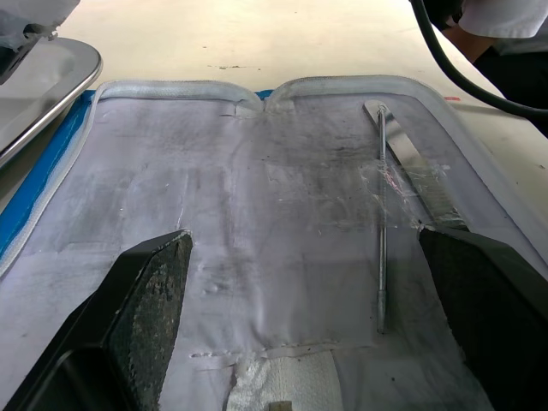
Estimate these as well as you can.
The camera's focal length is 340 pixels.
Judge whether the blue surgical instrument pack at [257, 223] lies more than 6 cm away from the camera. (Y/N)
Answer:
Y
Along the viewing direction, how far away is pixel [241, 259]?
Answer:
~10.4 cm
Which has the larger distance to the camera, pixel [495, 321] or pixel [403, 271]?
Answer:
Pixel [403, 271]
pixel [249, 277] vs pixel [241, 92], which is further away
Answer:
Pixel [241, 92]
distance the blue surgical instrument pack at [257, 223] and pixel [241, 259]
Answer:
~1.5 cm
how far away is pixel [254, 345] from the camera in this shot
Answer:
~8.8 cm
Checking: how far is pixel [241, 92] from pixel [249, 277]?
Answer:
~9.9 cm
How far off is pixel [495, 321] from pixel [403, 271]?
Answer:
~3.5 cm
